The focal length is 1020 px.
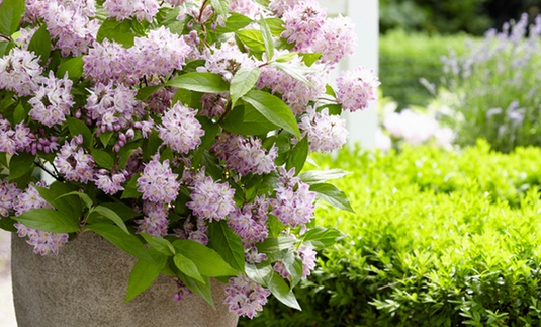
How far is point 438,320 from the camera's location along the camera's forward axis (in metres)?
2.13

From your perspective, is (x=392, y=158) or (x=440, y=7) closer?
(x=392, y=158)

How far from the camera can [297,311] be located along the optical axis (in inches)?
96.7

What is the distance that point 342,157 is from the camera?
3.22 meters

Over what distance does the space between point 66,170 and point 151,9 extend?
0.29 metres

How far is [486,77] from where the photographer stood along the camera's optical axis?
4605 mm

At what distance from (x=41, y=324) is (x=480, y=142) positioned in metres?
2.12

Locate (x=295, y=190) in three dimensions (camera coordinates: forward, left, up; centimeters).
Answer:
(174, -4, -5)

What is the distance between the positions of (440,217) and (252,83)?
108cm

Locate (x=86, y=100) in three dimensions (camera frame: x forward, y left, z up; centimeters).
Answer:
(168, 30, 10)

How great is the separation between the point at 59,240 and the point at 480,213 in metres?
1.23

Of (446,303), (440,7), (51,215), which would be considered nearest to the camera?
(51,215)

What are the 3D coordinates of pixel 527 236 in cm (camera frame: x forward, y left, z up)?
(226, -57, -16)

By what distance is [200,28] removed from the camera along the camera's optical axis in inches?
67.9

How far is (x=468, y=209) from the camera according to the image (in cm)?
258

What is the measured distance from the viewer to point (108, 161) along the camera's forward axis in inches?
64.5

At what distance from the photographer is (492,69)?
4714mm

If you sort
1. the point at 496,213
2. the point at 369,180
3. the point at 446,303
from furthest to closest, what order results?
the point at 369,180 → the point at 496,213 → the point at 446,303

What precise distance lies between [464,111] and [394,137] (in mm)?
1013

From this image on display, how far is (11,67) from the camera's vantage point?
1618 millimetres

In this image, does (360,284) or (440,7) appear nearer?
(360,284)

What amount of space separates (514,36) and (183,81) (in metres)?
3.38

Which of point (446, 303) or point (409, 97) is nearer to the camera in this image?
point (446, 303)
